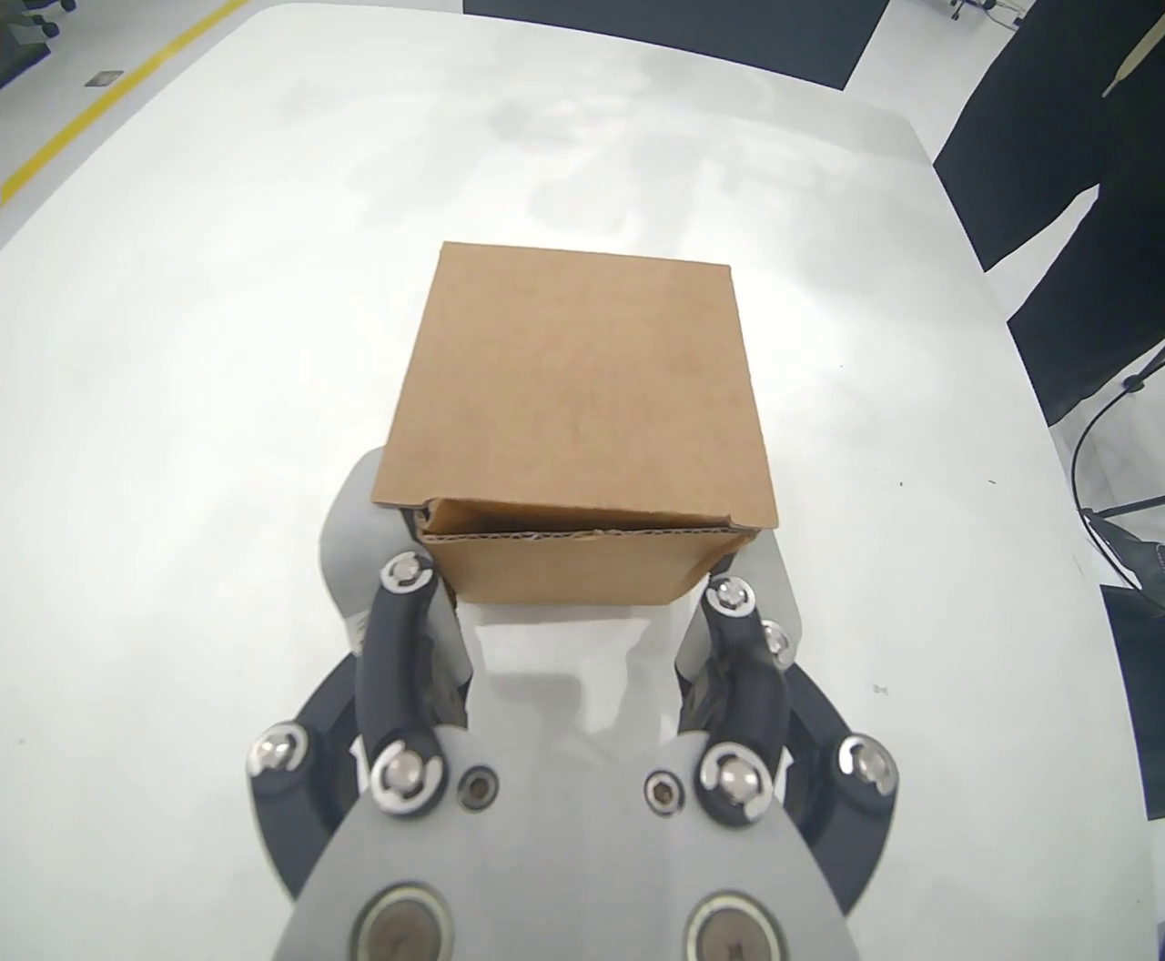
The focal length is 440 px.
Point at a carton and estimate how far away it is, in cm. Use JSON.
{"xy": [574, 400], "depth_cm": 10.0}
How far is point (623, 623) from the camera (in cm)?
16.0
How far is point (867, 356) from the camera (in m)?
0.23
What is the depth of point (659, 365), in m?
0.11
